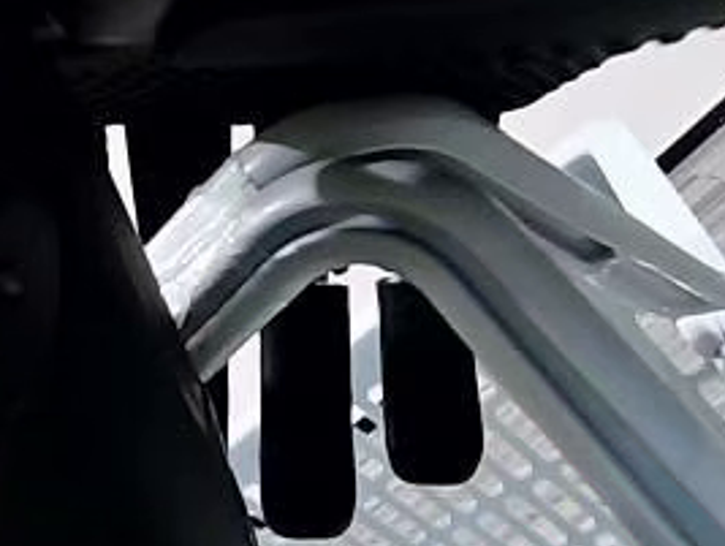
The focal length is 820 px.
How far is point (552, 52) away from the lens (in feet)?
0.217

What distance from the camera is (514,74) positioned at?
2.79 inches

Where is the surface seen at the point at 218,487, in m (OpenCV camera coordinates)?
(-0.011, 0.017, 0.062)

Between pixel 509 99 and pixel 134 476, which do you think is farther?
pixel 509 99

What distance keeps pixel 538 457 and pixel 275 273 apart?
0.353 metres

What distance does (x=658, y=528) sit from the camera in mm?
80

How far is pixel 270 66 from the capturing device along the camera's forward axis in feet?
0.206

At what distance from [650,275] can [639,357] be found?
58mm

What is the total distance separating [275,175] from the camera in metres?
0.075

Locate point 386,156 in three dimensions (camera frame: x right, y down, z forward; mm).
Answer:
(2, -10, 74)

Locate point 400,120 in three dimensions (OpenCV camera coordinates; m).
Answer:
(0.003, -0.013, 0.073)

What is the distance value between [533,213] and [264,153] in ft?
0.088

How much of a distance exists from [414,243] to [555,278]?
13 mm

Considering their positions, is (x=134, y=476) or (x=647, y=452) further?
(x=647, y=452)

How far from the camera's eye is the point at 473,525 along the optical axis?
37.3 centimetres

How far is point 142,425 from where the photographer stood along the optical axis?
0.054 metres

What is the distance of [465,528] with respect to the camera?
371 mm

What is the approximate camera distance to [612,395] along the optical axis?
77mm
